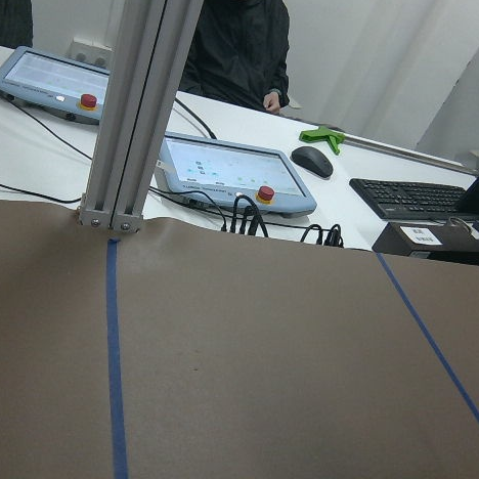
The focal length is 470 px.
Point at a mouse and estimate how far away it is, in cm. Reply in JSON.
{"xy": [308, 157], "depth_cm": 112.1}
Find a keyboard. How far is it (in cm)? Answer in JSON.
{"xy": [394, 200], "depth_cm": 113.4}
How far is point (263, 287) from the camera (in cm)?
57.0
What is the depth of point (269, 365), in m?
0.480
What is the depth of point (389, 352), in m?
0.564
